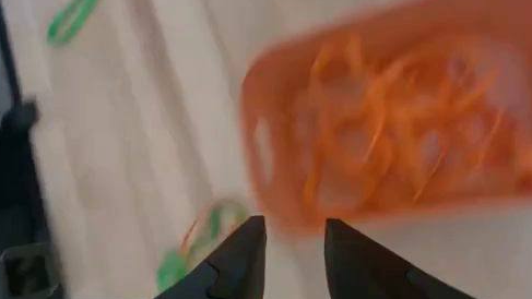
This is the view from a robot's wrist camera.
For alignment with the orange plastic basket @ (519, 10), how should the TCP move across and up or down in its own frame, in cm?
It's 10.9 cm right and 6.8 cm up.
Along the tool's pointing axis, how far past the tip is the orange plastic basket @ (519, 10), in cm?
Around 8.4 cm to go.
